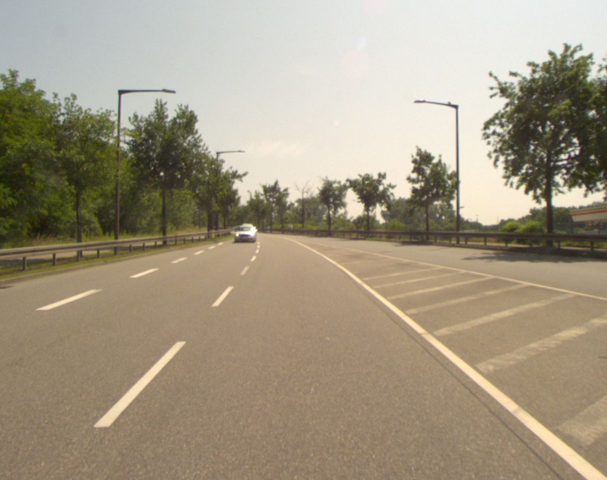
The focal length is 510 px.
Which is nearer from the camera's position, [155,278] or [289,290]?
[289,290]

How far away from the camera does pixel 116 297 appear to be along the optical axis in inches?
483

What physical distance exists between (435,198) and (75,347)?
99.6 ft

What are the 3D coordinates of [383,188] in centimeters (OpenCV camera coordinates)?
(752, -490, 4809)

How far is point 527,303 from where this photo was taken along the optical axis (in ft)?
32.4

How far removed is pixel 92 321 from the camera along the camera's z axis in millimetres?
9409

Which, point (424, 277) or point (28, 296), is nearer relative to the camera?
point (28, 296)

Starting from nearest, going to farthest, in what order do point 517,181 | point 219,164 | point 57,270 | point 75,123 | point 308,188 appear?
1. point 57,270
2. point 75,123
3. point 517,181
4. point 219,164
5. point 308,188

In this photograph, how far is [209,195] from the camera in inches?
1754

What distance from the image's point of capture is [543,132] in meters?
21.3

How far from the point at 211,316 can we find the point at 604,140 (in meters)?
18.1

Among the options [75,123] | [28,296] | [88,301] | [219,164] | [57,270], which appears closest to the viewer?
[88,301]

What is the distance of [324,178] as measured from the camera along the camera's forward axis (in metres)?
59.5

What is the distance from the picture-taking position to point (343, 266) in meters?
18.9

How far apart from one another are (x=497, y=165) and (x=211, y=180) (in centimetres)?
2534

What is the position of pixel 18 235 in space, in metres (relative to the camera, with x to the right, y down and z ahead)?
(-13.98, -0.24, 25.26)

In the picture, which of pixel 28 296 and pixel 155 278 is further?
pixel 155 278

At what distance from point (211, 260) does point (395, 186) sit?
27623mm

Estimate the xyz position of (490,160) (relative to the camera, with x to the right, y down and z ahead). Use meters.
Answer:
(9.37, -3.97, 25.45)

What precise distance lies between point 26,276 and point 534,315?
1476 centimetres

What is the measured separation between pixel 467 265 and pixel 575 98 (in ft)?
30.3

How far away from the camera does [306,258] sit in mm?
23078

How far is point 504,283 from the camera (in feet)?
42.2
